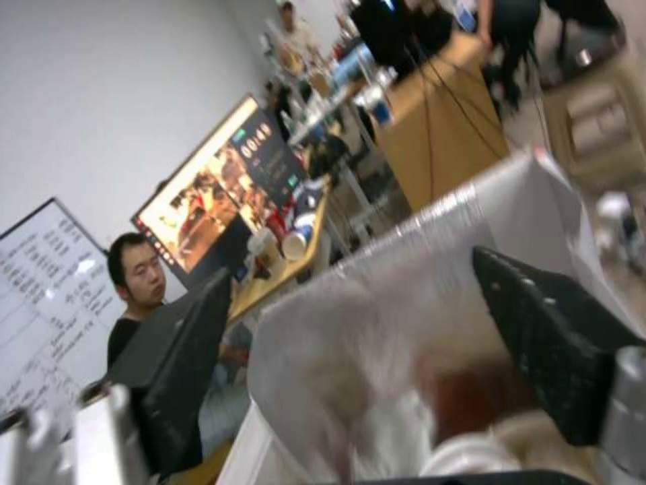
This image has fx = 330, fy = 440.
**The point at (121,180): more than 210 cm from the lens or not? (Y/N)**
Y

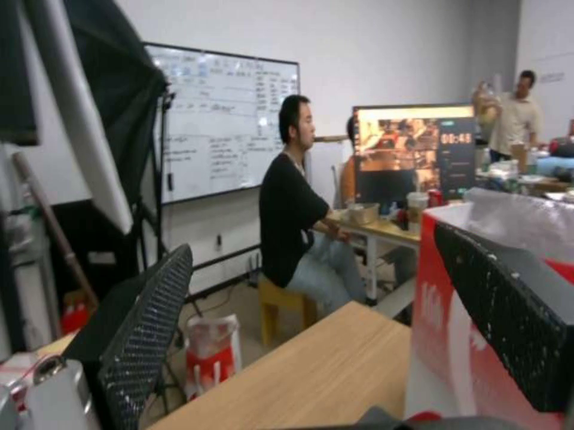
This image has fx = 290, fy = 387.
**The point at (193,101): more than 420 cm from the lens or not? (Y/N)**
N

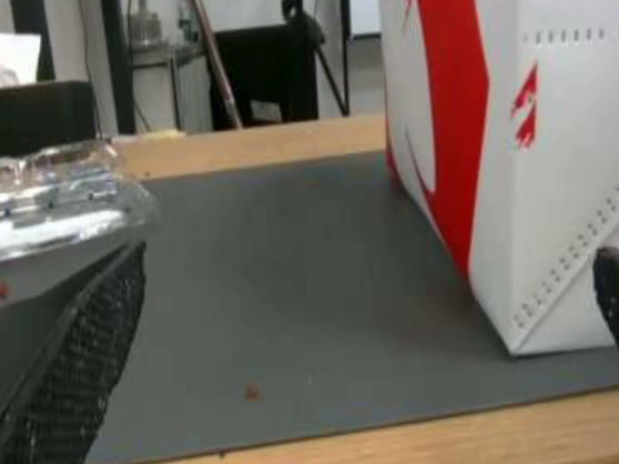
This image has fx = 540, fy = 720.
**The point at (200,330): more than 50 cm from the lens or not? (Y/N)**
N

